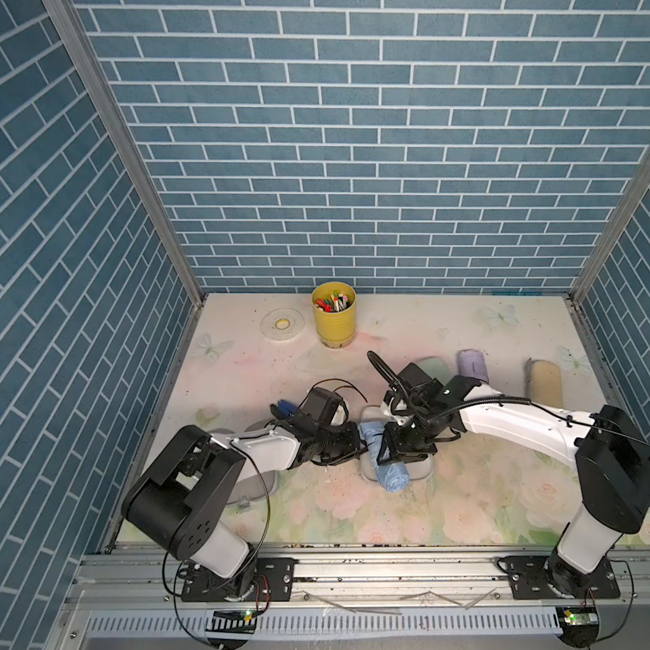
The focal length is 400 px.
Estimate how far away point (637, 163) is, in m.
0.95
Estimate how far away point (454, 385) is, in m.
0.65
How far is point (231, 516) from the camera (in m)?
0.83
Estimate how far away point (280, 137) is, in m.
0.90
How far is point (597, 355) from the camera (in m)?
1.16
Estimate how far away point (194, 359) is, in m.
1.09
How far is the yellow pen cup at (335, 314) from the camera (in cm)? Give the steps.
True size ≈ 10.6 cm
Endpoints: (314, 314), (356, 314)
Size in pixels = 356 - 314 = 42 px
Depth = focal length × true size / size in pixels = 400 × 10.6 / 42 = 101.0 cm
